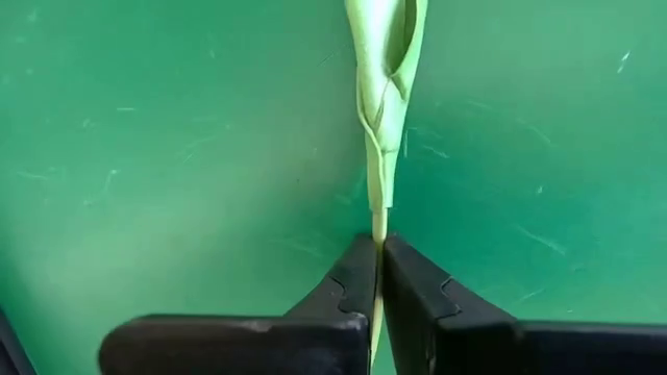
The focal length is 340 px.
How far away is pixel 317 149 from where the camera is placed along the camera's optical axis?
0.110 metres

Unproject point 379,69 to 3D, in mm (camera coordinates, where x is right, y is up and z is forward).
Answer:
(12, 35, 97)

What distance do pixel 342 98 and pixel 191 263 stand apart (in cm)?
8.2

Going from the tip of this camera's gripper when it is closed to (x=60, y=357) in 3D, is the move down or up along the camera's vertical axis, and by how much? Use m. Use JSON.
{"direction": "down", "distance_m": 0.051}

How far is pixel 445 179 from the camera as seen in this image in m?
0.105

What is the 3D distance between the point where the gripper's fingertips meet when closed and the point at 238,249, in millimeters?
48

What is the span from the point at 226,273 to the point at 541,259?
0.107m

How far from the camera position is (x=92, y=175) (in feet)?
0.414

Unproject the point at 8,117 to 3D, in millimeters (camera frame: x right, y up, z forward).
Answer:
(-124, 28, 126)

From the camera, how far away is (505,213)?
10.4 cm

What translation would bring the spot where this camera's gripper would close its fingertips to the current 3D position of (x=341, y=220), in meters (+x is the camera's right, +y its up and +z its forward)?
(-0.009, 0.009, 0.003)

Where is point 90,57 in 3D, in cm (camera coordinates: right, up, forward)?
(-8.6, 4.7, 11.7)

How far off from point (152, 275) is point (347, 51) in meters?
0.109

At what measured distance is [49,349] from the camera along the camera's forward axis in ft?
0.463

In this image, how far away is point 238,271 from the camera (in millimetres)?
125

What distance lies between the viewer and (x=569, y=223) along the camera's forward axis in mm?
102

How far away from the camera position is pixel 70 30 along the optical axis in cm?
11.6

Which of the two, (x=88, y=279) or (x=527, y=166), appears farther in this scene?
(x=88, y=279)

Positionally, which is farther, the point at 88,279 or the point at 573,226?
the point at 88,279

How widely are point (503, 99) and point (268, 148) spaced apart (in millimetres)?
75

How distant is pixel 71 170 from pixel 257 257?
79mm

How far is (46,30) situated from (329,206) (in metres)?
0.117

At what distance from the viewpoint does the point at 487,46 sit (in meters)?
0.098

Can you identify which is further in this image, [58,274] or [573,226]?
[58,274]

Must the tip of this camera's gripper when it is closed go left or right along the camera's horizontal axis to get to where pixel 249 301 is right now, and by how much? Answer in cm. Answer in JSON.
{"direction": "left", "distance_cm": 4.3}
